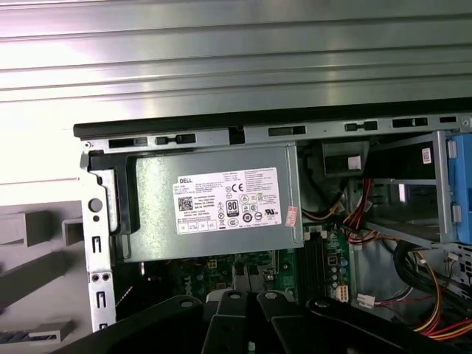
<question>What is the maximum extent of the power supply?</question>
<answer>Somewhere around 11.8 cm.</answer>
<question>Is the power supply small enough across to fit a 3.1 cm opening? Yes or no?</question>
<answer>no</answer>
